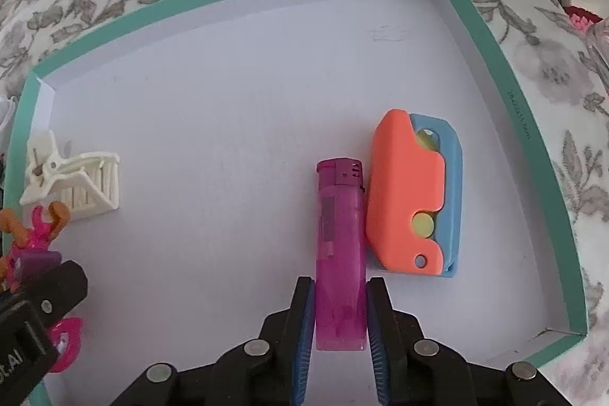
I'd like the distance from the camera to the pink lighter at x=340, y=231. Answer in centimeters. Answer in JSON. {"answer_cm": 12.6}
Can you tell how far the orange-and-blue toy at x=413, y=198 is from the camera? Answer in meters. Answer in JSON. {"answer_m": 0.128}
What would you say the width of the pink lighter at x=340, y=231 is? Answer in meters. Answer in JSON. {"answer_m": 0.019}
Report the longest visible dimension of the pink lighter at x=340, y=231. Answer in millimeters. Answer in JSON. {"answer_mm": 78}
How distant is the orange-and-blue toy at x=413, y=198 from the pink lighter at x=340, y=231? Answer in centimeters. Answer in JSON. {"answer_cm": 3.2}
